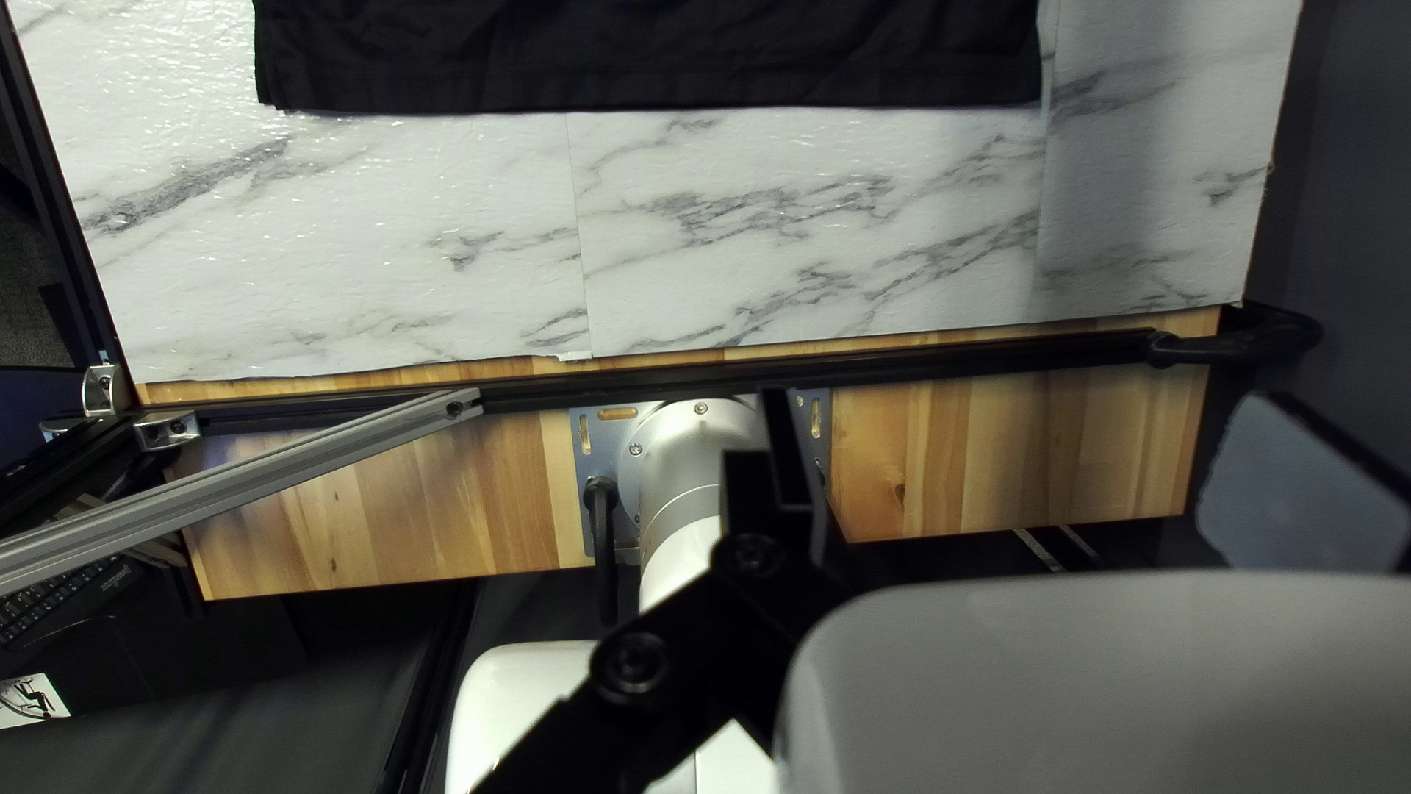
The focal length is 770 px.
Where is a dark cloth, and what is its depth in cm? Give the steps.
Position in the image: (355, 56)
Edge pixels: (256, 56), (1038, 56)
Span in the image = 1038 - 256 = 782 px
True span ~ 47.1 cm
Distance from the camera = focal length * true span / span in the image = 770 * 47.1 / 782 = 46.4 cm
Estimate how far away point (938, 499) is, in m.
0.596
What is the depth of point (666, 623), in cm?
10.1
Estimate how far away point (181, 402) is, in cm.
52.5
